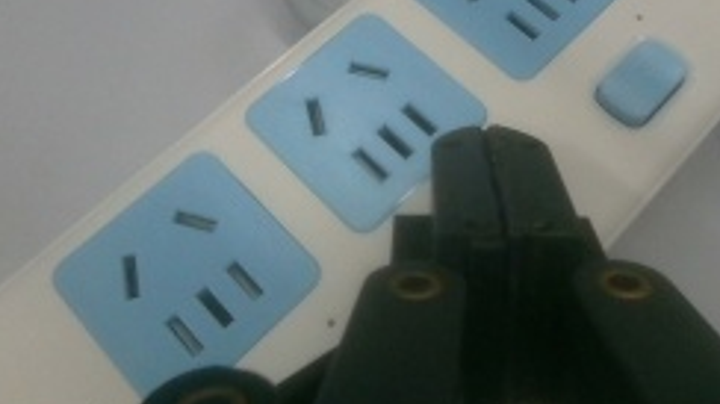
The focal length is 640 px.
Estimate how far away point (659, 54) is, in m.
0.126
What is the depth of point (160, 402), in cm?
5.7
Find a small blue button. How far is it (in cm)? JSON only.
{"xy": [647, 75], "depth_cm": 12.4}
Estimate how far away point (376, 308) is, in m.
0.067
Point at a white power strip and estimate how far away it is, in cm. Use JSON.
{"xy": [544, 28], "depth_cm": 12.9}
